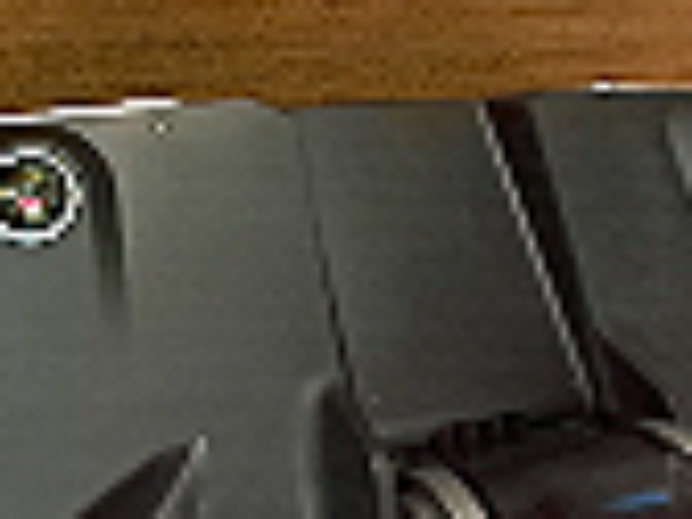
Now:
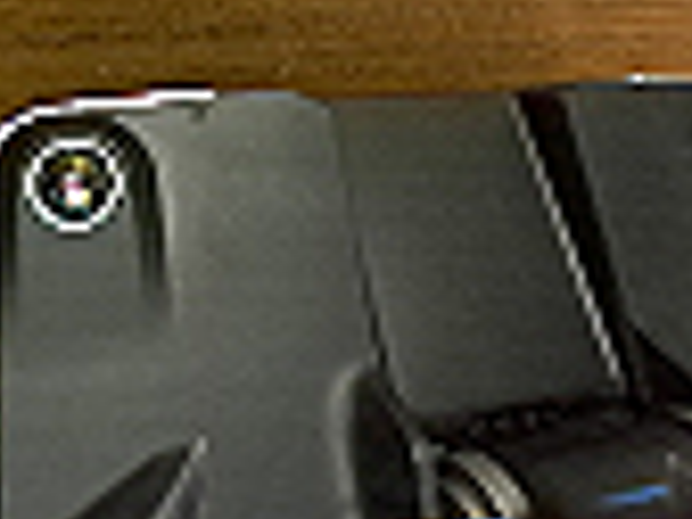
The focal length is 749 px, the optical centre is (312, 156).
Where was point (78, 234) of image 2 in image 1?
[33, 247]
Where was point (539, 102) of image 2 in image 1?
[506, 110]
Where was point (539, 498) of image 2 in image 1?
[500, 512]
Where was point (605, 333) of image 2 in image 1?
[572, 342]
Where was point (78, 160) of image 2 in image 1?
[31, 169]
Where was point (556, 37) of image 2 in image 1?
[527, 42]
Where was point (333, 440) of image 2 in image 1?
[295, 457]
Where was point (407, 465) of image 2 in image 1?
[367, 480]
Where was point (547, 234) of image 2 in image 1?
[515, 242]
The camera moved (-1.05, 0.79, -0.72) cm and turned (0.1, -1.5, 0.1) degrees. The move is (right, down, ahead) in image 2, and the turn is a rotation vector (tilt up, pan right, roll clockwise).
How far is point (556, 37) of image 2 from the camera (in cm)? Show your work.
Same point in image 1: (527, 42)
Lens distortion: small
Corrected for the turn = (527, 42) rotated by (-0.1, 1.5, -0.1) degrees = (548, 42)
Shift in x = 548 - 556 = -8 px, too small to triangulate
Estimated depth ~ 82.9 cm
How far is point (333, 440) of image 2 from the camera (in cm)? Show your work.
Same point in image 1: (295, 457)
Lens distortion: small
Corrected for the turn = (295, 457) rotated by (-0.1, 1.5, -0.1) degrees = (315, 458)
Shift in x = 315 - 333 = -18 px
Pixels from centre = 315 - 312 = 3 px
Depth = (focal length * move right - pixels from centre * move ahead) / shift = (749 * (-1.05) - 3 * (-0.72)) / (-18) = (-786.45 - (-2.16)) / (-18) = -784.29 / (-18) = 43.6 cm
